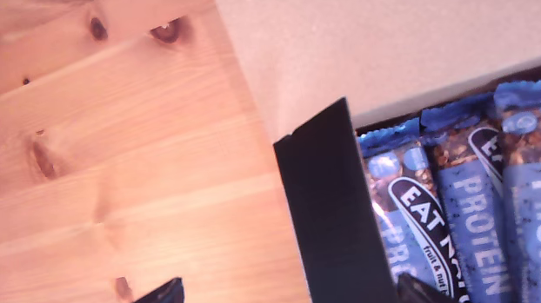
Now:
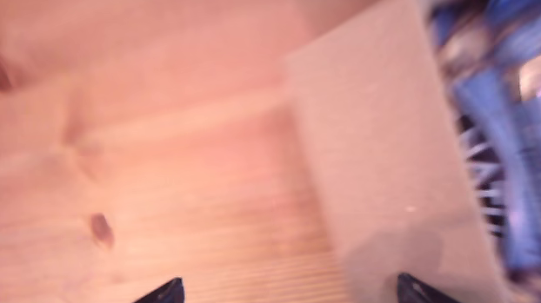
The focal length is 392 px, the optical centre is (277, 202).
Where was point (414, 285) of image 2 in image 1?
on the gripper
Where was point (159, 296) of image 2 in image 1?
on the gripper
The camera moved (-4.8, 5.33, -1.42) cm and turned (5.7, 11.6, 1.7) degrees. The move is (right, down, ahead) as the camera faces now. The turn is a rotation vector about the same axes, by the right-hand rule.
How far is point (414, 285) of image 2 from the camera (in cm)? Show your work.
Same point in image 1: it moves with the camera, so can't triangulate
Depth ~ 12.0 cm
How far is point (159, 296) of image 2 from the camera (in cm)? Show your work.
Same point in image 1: it moves with the camera, so can't triangulate
Depth ~ 11.4 cm
